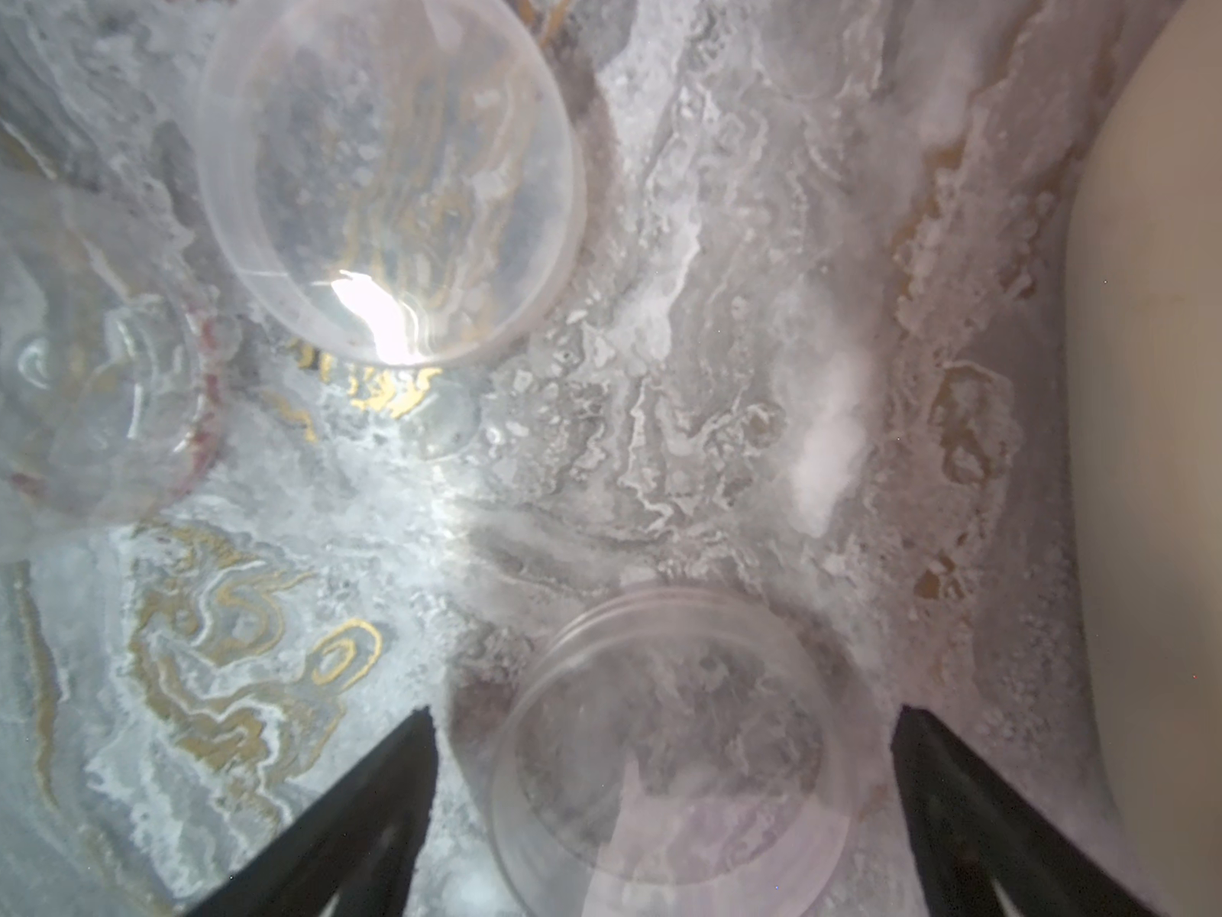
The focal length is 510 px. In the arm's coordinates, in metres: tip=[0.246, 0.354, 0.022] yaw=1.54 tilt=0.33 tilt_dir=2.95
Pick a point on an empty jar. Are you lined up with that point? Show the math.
Empty jar: at (62, 372)
Where the gripper would land: (662, 714)
Error right in the picture: about -0.106 m
Error up in the picture: about 0.063 m
Picture right, in the arm's axes = (cos(yaw), sin(yaw)) = (cos(1.54), sin(1.54)) = (0.031, 1.000)
Picture up, in the arm's axes = (-sin(yaw), cos(yaw)) = (-1.000, 0.031)
Move = error right * picture right + error up * picture up = -0.106 * (0.031, 1.000) + 0.063 * (-1.000, 0.031) = (-0.066, -0.104) m
Target = tip + move = (0.246, 0.354) + (-0.066, -0.104) = (0.180, 0.250) m
Distance to move = sqrt((-0.066)^2 + (-0.104)^2) = 0.123 m
Lined up (within 0.02 m)? 0.123 >= 0.02, so no
